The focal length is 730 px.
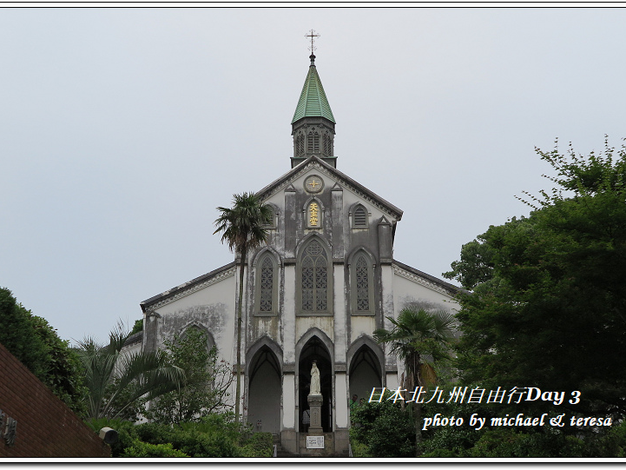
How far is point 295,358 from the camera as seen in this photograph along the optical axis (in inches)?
1250

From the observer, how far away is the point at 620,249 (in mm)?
12884

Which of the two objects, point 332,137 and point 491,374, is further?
point 332,137

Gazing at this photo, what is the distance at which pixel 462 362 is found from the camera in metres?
19.5

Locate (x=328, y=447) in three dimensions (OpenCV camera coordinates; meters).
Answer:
(0.59, 8.09, 27.65)

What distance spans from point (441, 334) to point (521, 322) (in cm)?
791

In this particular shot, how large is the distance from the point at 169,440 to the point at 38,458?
17.0 feet

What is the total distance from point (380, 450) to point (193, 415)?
6.37 metres

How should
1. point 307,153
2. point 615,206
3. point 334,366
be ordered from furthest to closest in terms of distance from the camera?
point 307,153 > point 334,366 > point 615,206

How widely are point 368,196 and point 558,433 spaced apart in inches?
816

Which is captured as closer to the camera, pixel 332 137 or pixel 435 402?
pixel 435 402

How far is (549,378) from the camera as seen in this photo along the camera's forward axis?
14.6 metres

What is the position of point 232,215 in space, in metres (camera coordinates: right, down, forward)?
(-2.88, -0.71, 25.86)

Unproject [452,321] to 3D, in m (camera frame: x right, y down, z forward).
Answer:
(4.38, 2.69, 22.81)

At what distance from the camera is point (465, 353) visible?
20.4 metres

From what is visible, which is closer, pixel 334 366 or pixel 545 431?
pixel 545 431

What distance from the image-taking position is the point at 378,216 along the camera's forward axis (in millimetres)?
35003

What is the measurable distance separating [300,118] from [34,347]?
1295 inches

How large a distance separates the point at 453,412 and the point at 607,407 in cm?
638

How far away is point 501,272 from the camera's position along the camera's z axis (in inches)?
632

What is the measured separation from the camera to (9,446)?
10238 millimetres

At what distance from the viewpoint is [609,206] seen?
13.3 m

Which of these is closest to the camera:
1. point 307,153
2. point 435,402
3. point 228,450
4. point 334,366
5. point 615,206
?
point 615,206
